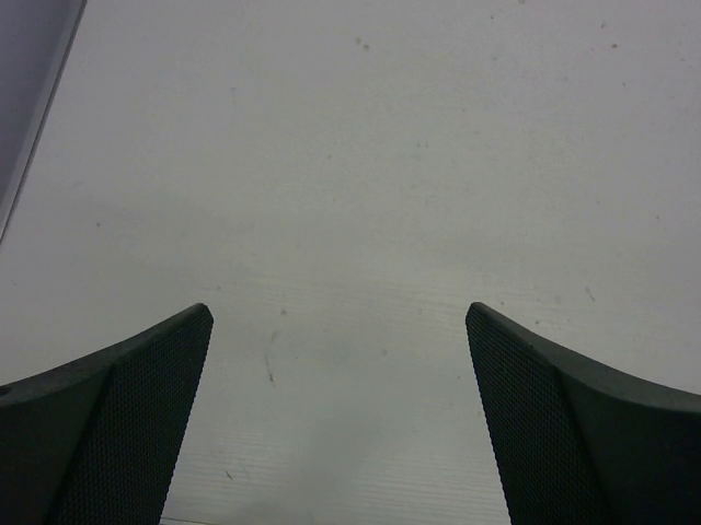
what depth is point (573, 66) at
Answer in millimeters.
Looks like 441 mm.
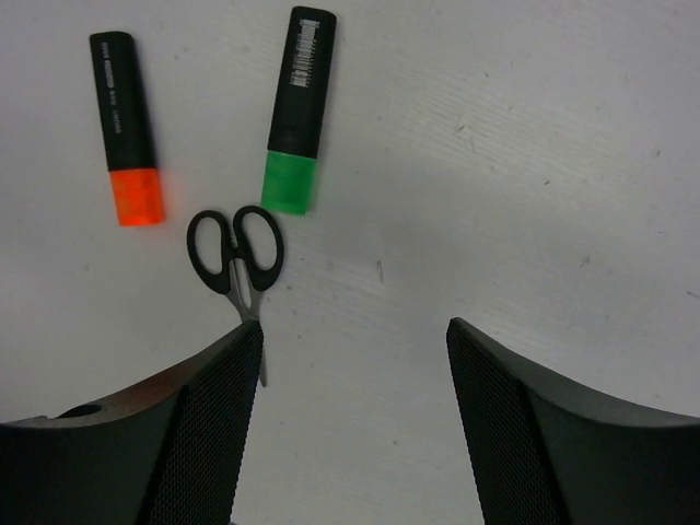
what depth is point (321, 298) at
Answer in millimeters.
Looks like 261 mm.
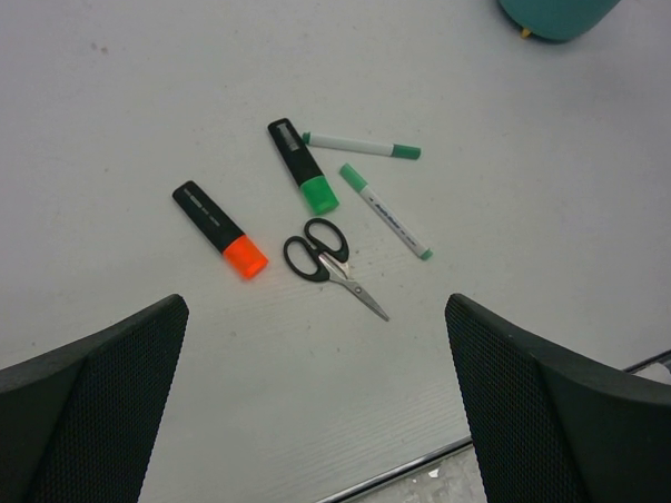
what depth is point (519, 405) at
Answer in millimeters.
Looks like 94 mm.
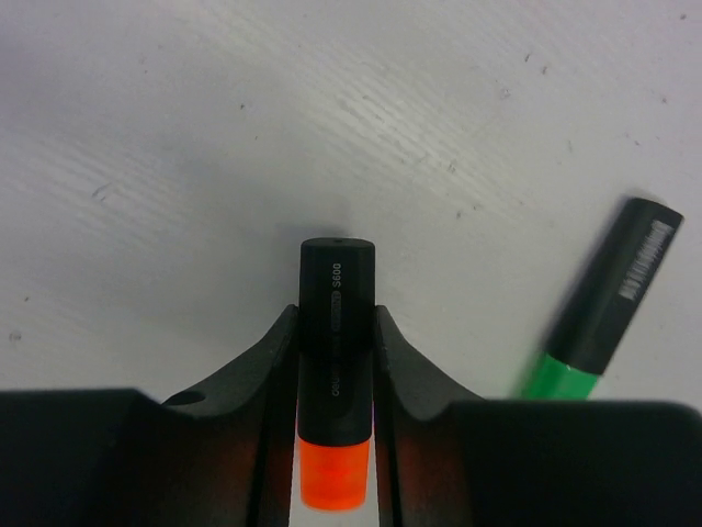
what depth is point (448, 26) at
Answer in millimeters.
Looks like 140 mm.
